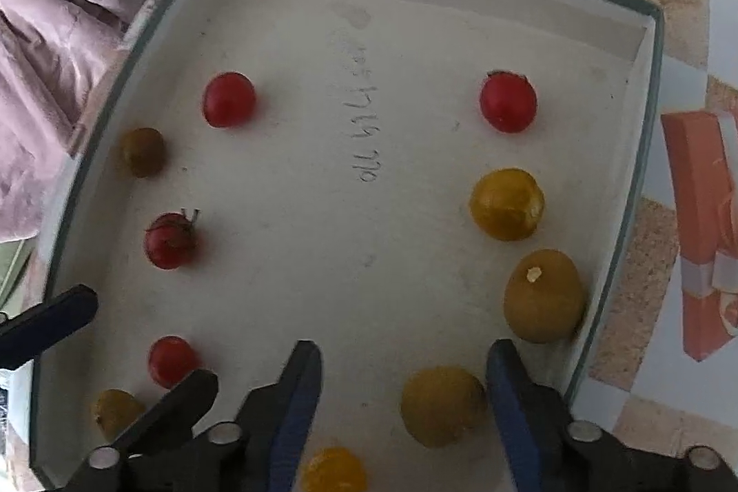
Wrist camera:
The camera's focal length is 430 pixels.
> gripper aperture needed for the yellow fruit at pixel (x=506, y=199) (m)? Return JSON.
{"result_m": 0.023}
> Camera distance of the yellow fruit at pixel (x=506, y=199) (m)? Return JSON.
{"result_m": 0.124}
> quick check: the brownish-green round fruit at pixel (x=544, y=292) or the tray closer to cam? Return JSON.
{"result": "brownish-green round fruit"}
